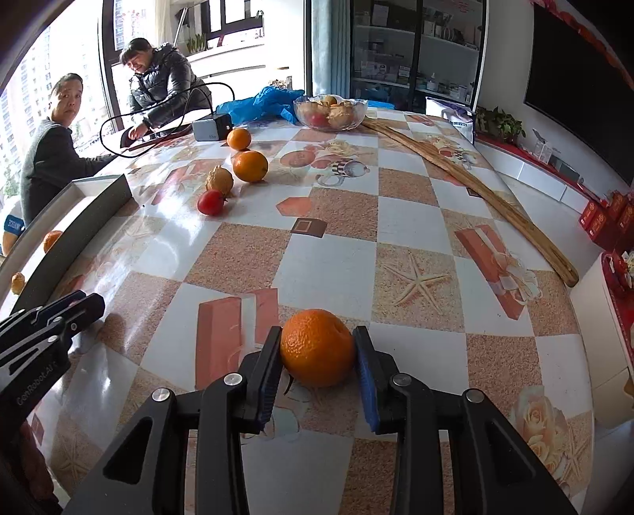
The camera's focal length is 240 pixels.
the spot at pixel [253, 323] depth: 13 cm
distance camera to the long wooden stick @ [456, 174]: 24 cm
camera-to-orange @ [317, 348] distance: 9 cm
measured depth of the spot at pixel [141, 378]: 10 cm
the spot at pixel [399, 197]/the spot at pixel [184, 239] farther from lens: the spot at pixel [399, 197]
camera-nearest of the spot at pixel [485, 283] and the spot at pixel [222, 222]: the spot at pixel [485, 283]
